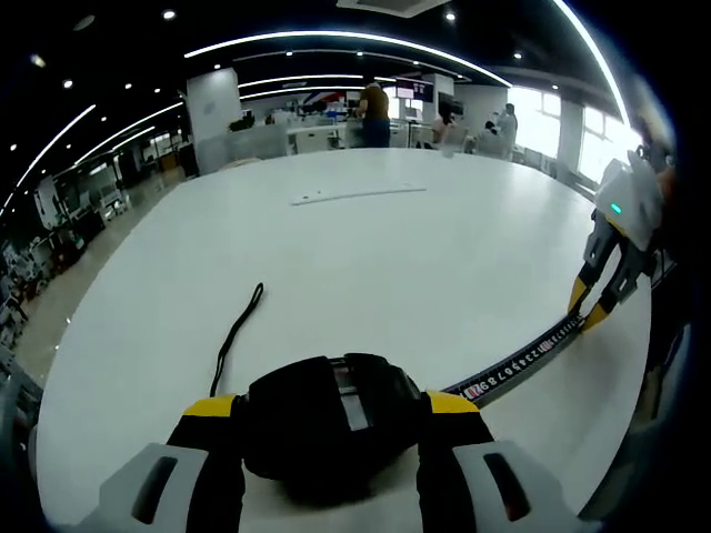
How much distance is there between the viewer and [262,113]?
454.8cm

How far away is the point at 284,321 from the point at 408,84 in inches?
158.91

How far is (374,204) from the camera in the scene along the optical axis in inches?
16.06

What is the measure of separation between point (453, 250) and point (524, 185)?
735 millimetres

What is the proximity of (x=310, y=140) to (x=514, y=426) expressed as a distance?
327.6cm

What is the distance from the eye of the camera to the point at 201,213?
17.25 inches

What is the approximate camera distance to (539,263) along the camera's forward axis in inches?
10.40

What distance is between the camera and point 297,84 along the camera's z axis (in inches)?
168.03

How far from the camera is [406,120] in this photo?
298.8 cm

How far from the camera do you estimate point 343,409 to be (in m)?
0.067

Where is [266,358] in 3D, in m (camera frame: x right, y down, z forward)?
(-0.061, 0.062, 0.178)

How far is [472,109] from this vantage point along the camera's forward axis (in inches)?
156.83

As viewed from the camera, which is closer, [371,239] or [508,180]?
[371,239]

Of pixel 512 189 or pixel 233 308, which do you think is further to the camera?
pixel 512 189

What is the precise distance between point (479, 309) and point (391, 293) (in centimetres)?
9.4

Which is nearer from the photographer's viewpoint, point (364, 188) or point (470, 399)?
point (470, 399)

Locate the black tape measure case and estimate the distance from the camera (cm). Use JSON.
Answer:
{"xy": [327, 433], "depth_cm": 6.0}

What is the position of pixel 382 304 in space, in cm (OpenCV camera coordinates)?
(3.9, 2.2, 22.0)
